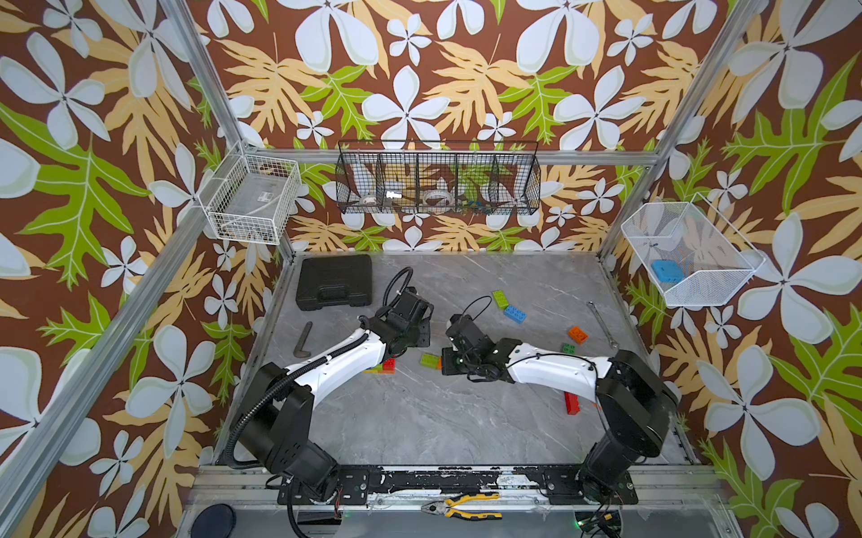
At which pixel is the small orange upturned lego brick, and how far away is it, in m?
(575, 333), 1.000 m
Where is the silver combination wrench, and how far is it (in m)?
(590, 302), 1.086 m
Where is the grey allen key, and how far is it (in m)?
(298, 351), 0.972 m
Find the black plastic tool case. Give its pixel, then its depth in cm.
(319, 284), 105.9 cm
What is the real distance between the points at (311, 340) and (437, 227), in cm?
56.9
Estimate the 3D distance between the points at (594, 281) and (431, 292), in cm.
57.7
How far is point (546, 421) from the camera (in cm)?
85.6
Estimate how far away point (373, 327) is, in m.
0.632
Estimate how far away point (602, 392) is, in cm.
46.1
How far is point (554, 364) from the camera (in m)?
0.553
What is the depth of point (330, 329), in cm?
103.0
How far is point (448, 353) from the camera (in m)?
0.791
